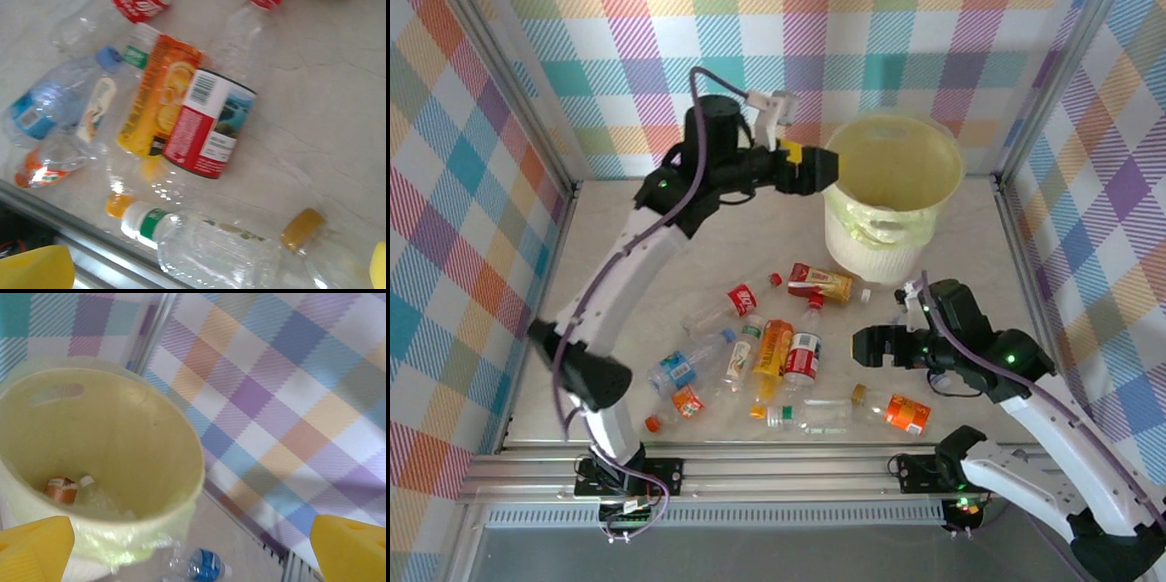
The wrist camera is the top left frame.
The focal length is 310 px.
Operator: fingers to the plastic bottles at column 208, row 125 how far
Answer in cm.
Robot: 18.6 centimeters.
